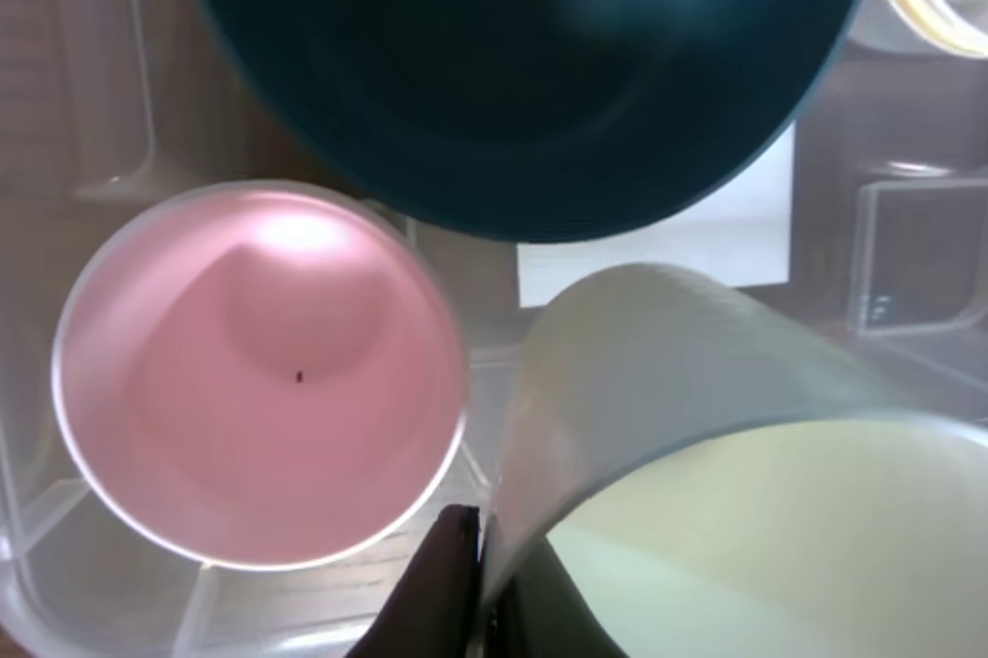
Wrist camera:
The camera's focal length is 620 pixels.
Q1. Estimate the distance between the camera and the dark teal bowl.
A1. 213 millimetres

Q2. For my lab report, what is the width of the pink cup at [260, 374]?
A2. 75 millimetres

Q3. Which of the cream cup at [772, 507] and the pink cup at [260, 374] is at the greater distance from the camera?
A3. the pink cup

